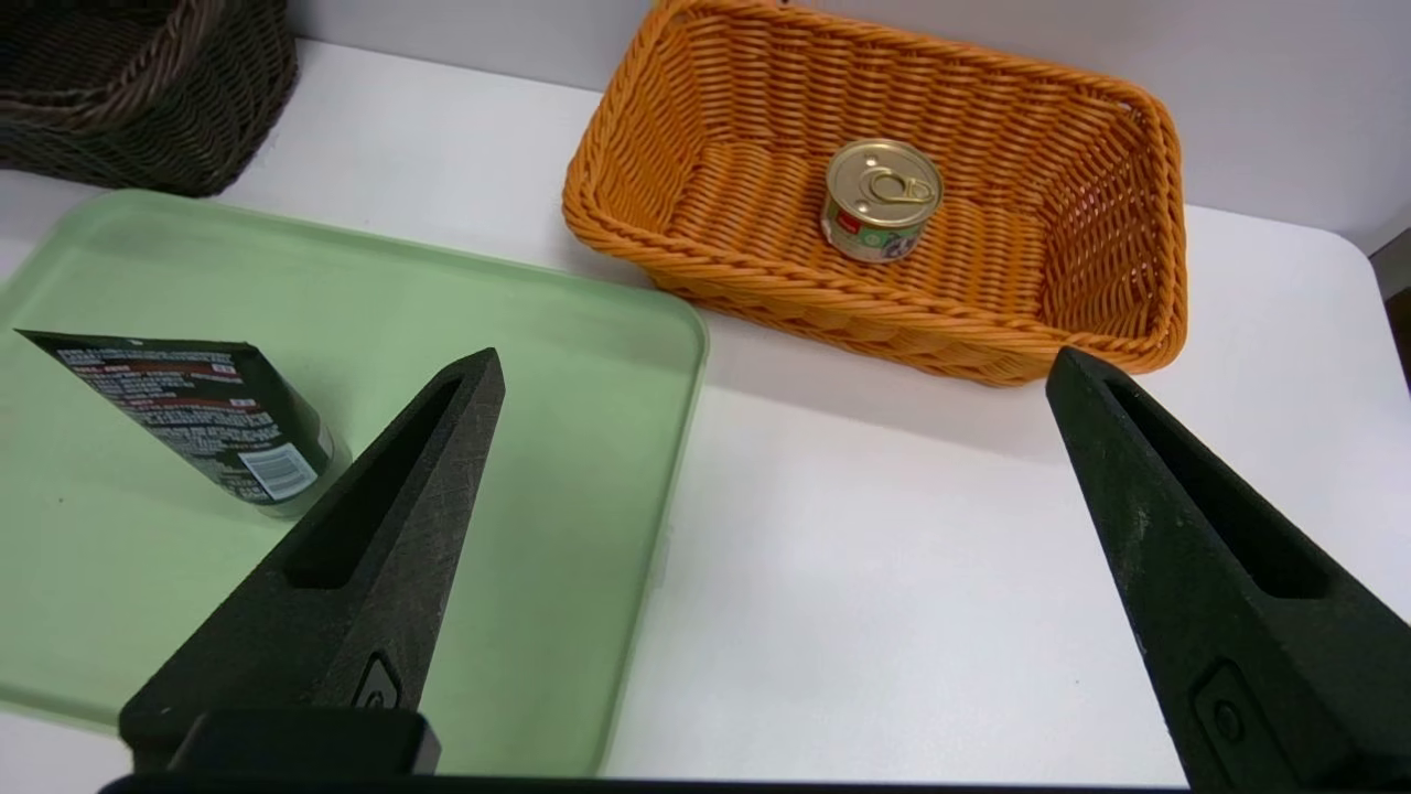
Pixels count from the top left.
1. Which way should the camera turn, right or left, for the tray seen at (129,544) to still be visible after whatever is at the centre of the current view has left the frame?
left
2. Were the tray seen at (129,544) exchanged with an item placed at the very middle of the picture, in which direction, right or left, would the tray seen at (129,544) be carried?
right
